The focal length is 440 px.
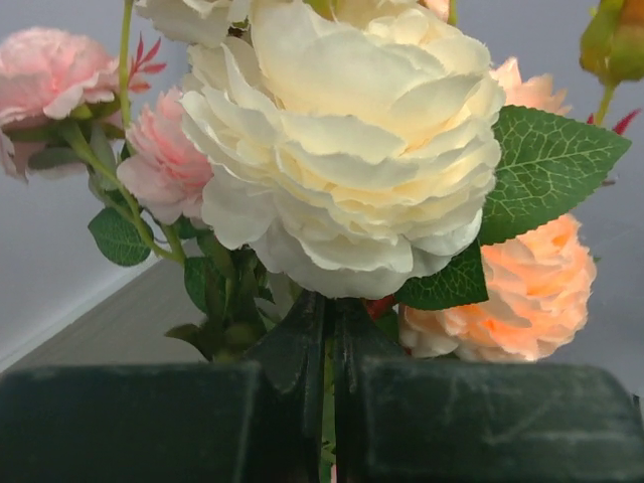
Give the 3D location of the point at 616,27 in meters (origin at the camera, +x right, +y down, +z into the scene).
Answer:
(0.088, -0.064, 0.126)

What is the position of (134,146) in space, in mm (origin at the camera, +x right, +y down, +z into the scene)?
(-75, -38, 176)

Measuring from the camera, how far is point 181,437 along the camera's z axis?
0.03 metres

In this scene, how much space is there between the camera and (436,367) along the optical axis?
3.4 centimetres

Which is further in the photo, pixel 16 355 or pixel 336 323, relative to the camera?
pixel 16 355

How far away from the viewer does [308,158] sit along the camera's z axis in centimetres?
8.5

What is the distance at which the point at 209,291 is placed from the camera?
7.89 inches

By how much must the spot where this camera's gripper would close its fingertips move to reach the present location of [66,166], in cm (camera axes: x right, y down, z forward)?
(-12.1, -5.4, 5.6)

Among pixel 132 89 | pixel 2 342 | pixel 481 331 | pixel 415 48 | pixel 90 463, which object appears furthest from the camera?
pixel 2 342

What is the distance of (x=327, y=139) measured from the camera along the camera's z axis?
85mm

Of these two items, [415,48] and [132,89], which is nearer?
[415,48]

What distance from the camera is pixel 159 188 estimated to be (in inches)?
6.88

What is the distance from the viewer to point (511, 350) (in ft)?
0.43

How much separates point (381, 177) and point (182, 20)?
56mm

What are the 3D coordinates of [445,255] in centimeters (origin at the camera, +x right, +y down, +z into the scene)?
(2.8, 0.3, 9.6)

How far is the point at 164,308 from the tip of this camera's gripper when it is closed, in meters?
0.56

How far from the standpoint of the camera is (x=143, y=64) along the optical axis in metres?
0.20

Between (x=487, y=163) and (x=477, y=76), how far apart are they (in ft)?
0.06

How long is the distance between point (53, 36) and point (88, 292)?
53.7 centimetres

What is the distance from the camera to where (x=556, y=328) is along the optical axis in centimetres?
13.5

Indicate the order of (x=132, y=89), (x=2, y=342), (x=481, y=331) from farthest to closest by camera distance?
(x=2, y=342) > (x=132, y=89) > (x=481, y=331)

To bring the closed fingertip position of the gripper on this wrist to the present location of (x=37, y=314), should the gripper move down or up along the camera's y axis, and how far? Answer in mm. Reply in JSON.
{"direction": "down", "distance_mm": 77}

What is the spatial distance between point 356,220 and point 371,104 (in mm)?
23

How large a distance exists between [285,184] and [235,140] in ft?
0.05

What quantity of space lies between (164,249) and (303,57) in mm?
146

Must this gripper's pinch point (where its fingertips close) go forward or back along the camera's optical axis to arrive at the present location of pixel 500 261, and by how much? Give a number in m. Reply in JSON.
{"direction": "back", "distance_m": 0.018}

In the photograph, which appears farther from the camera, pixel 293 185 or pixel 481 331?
pixel 481 331
